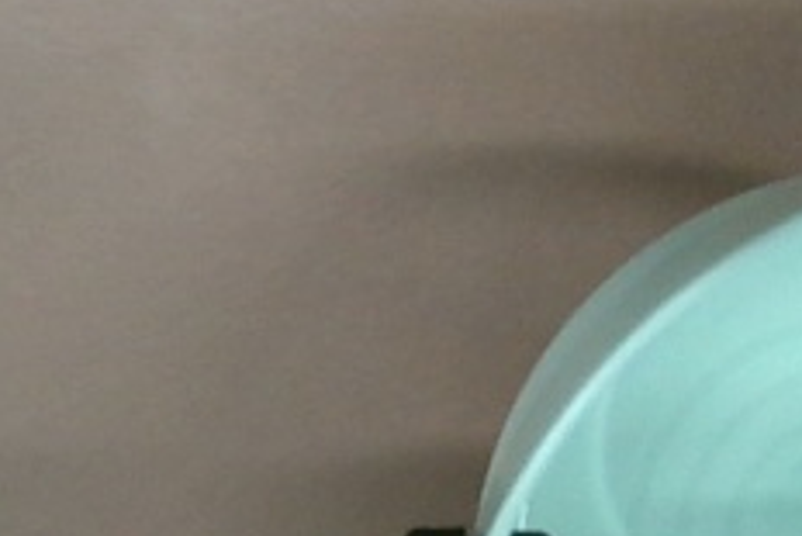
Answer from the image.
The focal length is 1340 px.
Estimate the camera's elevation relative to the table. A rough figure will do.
The camera is at 21 cm.

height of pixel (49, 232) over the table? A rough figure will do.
Its height is 0 cm.

